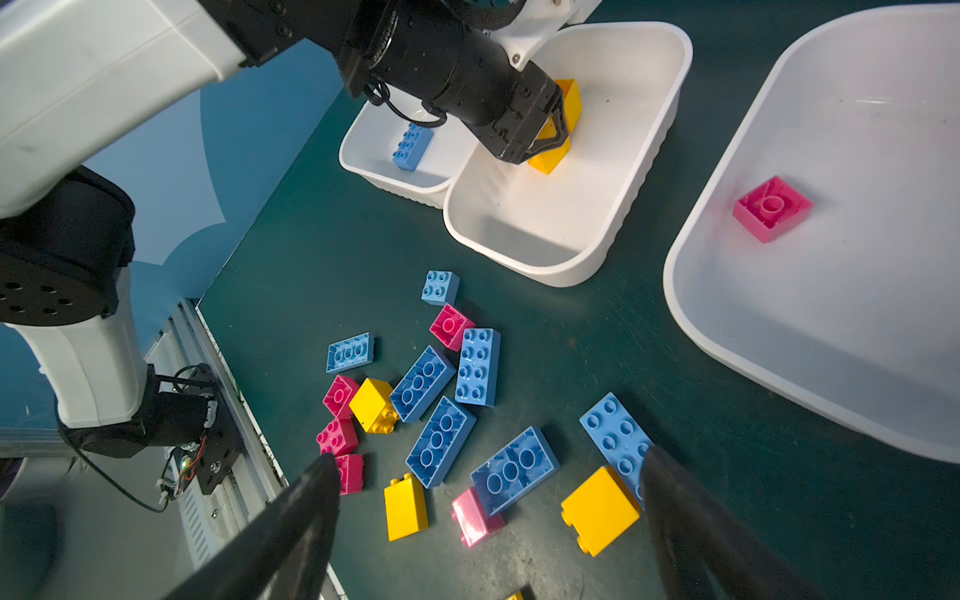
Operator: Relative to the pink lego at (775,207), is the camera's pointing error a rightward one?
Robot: no
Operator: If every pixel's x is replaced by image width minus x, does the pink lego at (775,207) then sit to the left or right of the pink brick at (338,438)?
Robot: left
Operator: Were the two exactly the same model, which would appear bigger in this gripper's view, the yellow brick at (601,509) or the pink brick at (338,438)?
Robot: the yellow brick
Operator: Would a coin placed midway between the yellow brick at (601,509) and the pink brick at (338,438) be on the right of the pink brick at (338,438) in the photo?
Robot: yes
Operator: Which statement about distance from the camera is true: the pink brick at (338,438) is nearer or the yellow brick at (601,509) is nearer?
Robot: the yellow brick is nearer
